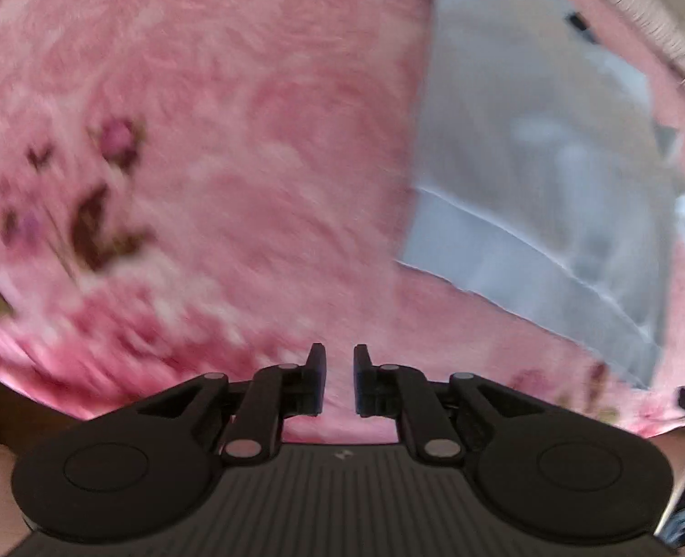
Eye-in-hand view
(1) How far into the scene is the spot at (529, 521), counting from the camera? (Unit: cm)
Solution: about 3.8 cm
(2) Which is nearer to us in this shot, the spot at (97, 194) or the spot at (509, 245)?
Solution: the spot at (97, 194)
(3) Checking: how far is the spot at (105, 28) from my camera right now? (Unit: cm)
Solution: about 16.5 cm
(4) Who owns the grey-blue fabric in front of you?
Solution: I can't tell who owns it from this view.
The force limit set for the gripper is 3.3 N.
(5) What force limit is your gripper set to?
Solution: The gripper's force limit is set to 3.3 N.
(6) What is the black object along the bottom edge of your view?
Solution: It looks like a two-fingered gripper, most likely your own.
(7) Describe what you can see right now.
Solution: I see a pale grey-blue piece of fabric lying on a pink floral cloth, with a black two-fingered gripper in the foreground.
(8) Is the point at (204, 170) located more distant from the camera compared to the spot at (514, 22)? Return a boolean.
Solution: false
